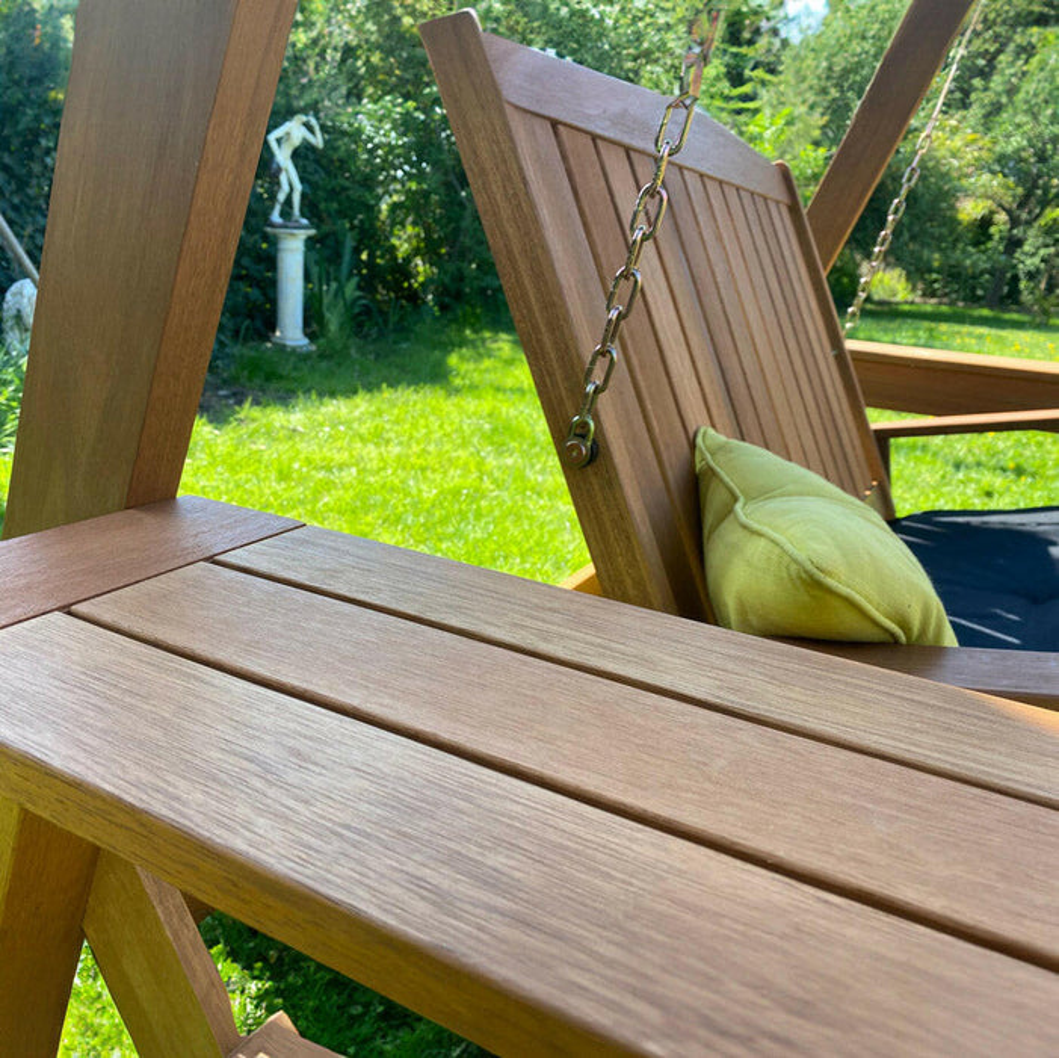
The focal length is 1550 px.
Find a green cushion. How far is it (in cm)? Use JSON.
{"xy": [804, 553], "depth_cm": 133.7}
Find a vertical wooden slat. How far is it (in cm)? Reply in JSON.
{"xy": [553, 307], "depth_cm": 146.6}
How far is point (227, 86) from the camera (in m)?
1.34
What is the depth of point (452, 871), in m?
0.97
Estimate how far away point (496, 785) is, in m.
1.03
